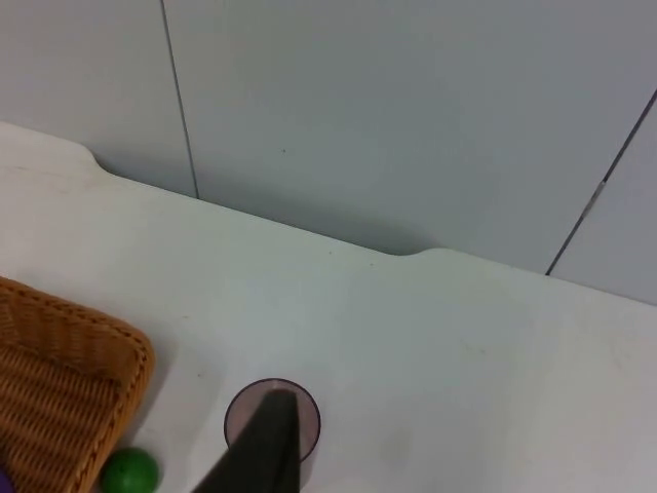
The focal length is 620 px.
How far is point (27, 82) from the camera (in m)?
0.69
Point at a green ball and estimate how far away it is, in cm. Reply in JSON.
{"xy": [128, 471], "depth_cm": 48.6}
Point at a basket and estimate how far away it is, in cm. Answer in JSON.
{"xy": [76, 367], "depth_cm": 57.6}
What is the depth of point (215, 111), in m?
0.63
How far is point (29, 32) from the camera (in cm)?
62.4
